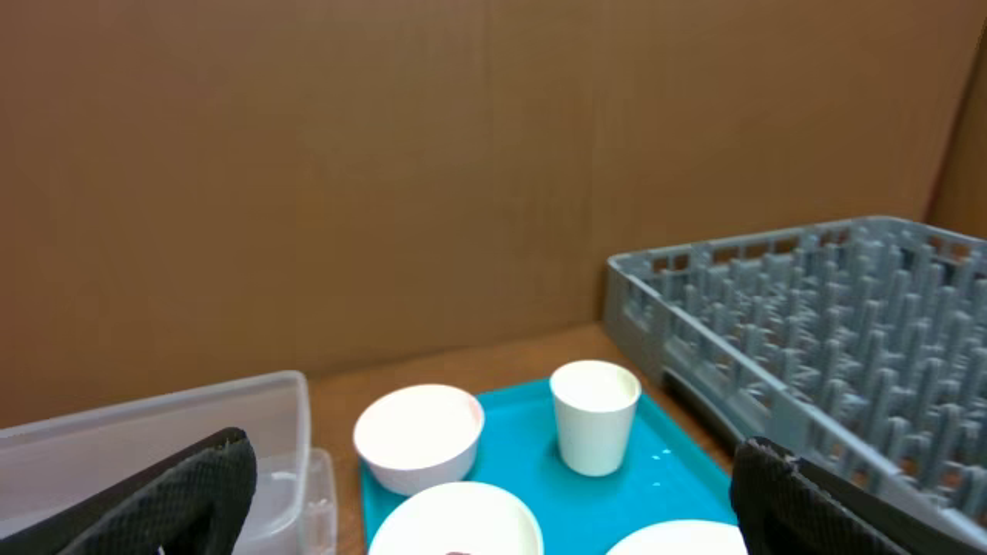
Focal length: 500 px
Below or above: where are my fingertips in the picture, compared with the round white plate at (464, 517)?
above
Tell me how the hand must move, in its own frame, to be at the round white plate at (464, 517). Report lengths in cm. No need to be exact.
left 2 centimeters, down 26 centimeters and forward 20 centimeters
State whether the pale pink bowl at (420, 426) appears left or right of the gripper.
left
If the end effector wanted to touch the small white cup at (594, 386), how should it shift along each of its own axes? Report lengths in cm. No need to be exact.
right 9 centimeters, down 22 centimeters and forward 31 centimeters
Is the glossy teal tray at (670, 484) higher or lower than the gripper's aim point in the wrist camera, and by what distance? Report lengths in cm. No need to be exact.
down 29 centimeters
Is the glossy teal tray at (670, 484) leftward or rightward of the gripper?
right
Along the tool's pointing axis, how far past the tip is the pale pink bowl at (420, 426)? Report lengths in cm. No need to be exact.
32 centimeters
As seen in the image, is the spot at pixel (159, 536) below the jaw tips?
yes
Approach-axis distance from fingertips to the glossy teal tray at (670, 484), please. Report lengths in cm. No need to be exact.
25 centimeters
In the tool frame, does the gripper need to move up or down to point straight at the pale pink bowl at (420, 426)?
down
